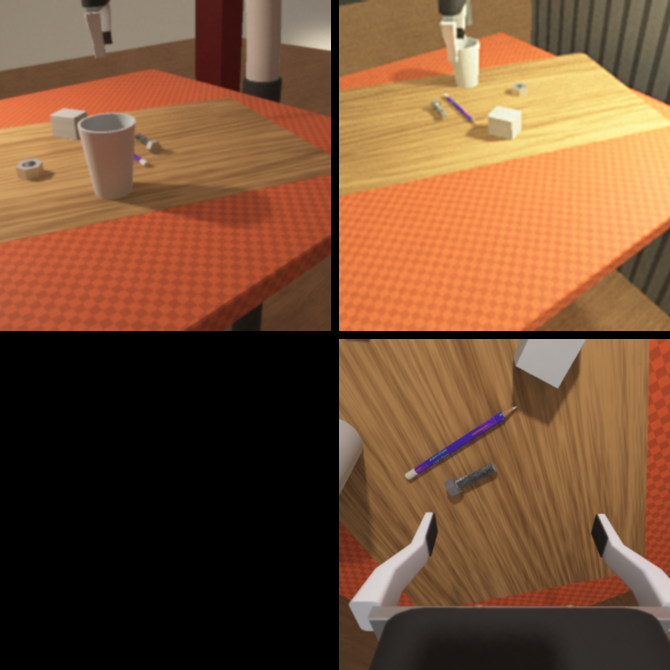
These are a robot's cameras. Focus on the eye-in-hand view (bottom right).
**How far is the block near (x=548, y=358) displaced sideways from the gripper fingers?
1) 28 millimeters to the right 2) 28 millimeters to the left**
1) 28 millimeters to the right

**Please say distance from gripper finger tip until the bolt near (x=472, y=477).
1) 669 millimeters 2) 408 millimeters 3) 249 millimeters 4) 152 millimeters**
4) 152 millimeters

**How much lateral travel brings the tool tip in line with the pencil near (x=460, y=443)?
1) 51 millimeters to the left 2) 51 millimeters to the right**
1) 51 millimeters to the left

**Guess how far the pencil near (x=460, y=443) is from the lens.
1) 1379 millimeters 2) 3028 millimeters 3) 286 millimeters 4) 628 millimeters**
3) 286 millimeters

